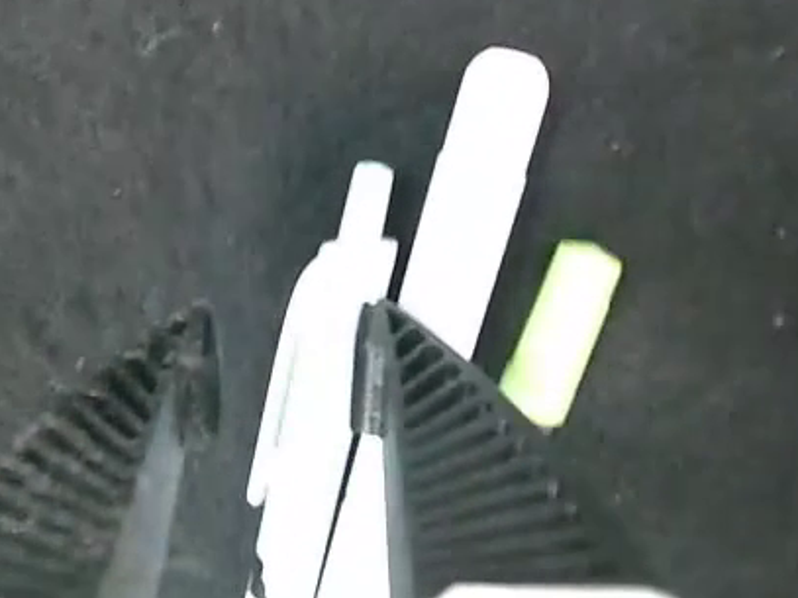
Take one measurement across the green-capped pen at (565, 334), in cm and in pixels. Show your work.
Real size ≈ 1.0 cm
Edges: (527, 319), (594, 346)
Size in pixels = sqrt((594 - 527)^2 + (346 - 319)^2) = 72 px
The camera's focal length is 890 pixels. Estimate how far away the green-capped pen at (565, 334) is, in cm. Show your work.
Depth = focal length * real size / size in pixels = 890 * 1.0 / 72 = 12.4 cm
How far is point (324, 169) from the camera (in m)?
0.131
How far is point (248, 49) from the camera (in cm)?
12.6
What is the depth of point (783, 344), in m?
0.135
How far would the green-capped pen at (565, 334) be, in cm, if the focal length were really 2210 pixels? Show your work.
Depth = focal length * real size / size in pixels = 2210 * 1.0 / 72 = 30.7 cm
